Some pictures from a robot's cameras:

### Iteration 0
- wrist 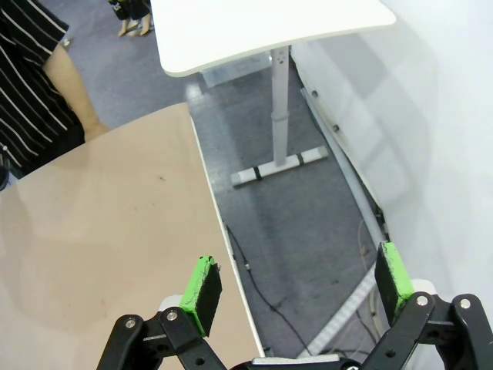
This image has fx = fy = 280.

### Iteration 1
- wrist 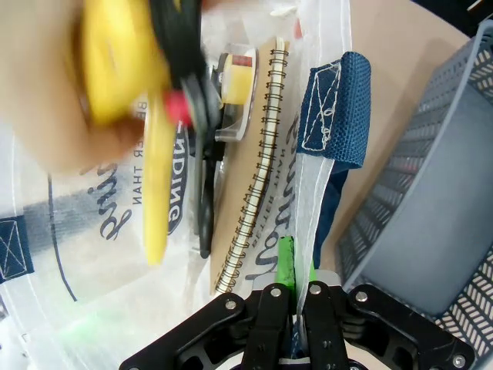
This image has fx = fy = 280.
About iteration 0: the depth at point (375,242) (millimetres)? about 1048 mm
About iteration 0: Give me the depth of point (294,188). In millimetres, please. about 1185 mm
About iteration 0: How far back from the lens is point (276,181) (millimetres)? about 1193 mm
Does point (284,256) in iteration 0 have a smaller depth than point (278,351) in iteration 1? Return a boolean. false
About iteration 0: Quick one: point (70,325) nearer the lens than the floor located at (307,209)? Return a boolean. true
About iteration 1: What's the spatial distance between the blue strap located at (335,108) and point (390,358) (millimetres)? about 100 mm
